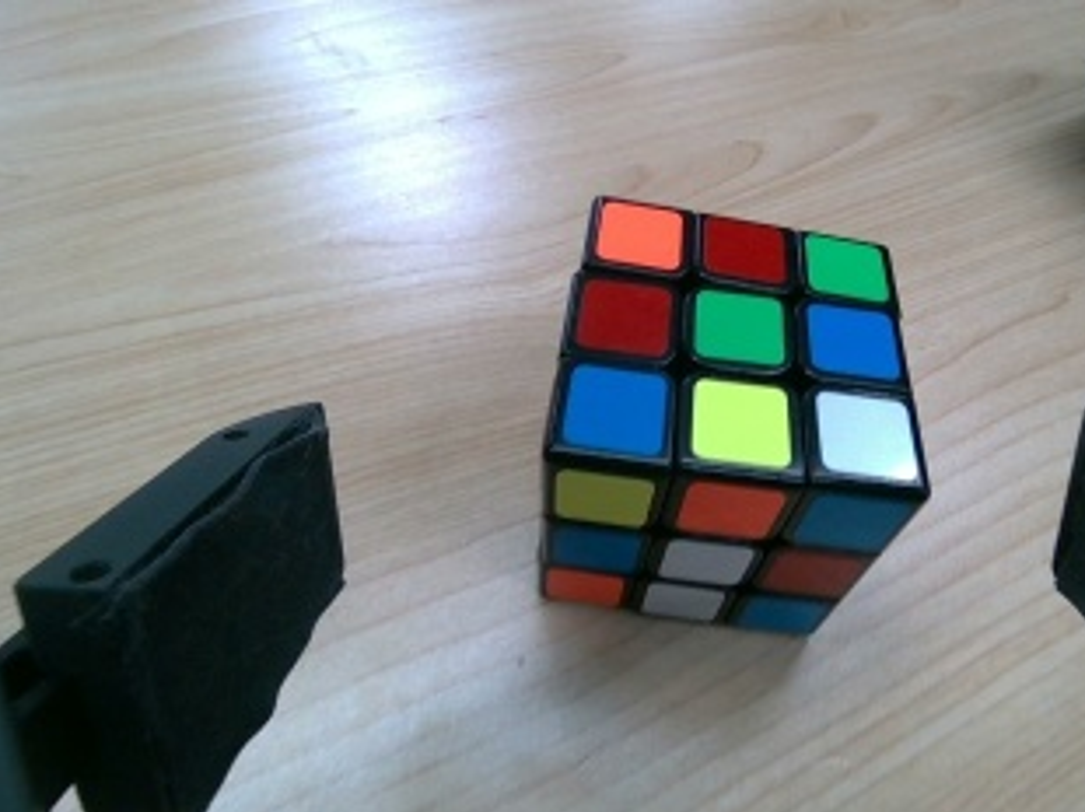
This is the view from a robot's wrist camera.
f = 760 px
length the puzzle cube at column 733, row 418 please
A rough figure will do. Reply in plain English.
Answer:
It's about 75 millimeters long.
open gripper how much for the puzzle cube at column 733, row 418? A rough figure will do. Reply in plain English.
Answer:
Probably around 49 millimeters.
